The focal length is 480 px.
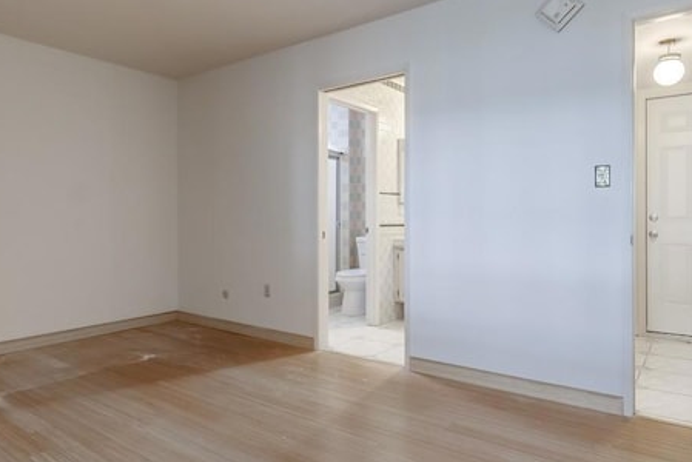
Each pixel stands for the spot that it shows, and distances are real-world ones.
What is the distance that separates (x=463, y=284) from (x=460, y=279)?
0.12 ft

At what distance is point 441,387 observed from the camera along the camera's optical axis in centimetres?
309

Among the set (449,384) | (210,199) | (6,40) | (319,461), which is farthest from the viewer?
(210,199)

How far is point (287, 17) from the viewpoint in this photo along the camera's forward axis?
3.43 m

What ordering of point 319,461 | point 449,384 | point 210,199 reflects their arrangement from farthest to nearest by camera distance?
point 210,199 > point 449,384 > point 319,461

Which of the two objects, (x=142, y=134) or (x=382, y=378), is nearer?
(x=382, y=378)

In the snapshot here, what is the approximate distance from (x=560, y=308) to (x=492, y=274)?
17.3 inches

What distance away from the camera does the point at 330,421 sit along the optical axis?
259 centimetres

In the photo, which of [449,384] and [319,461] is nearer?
[319,461]

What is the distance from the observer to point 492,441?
2342 millimetres

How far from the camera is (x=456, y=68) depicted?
3130 mm

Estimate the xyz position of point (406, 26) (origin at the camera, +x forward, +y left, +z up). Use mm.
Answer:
(3357, -435, 1481)

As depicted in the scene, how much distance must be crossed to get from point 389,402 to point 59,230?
10.6ft

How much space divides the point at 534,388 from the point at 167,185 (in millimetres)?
3978

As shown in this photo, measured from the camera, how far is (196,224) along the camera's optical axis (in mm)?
4951

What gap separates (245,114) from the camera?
4.44 metres

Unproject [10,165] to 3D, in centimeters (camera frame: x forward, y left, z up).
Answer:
(388, 274, 54)

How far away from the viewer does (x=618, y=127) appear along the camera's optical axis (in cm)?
257

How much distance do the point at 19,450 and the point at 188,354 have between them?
158 centimetres

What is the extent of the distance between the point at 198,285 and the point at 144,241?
70 centimetres

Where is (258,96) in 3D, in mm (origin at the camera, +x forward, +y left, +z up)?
(4348, 812, 1255)

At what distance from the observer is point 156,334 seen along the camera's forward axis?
451 cm

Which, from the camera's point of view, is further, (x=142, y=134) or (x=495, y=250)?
(x=142, y=134)
